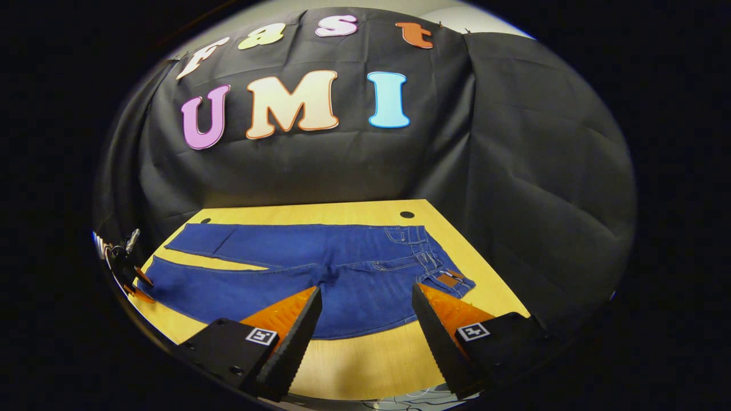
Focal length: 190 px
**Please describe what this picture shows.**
A fisheye view shows a pair of blue jeans lying on a light wooden table beneath an open gripper, with colourful letters reading "Fast UMI" on a black cloth backdrop.

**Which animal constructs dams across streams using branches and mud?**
The beaver

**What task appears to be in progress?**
The gripper appears to be about to handle or fold a pair of jeans.

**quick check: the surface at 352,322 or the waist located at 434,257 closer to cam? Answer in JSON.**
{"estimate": "surface at 352,322"}

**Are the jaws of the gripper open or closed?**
Open

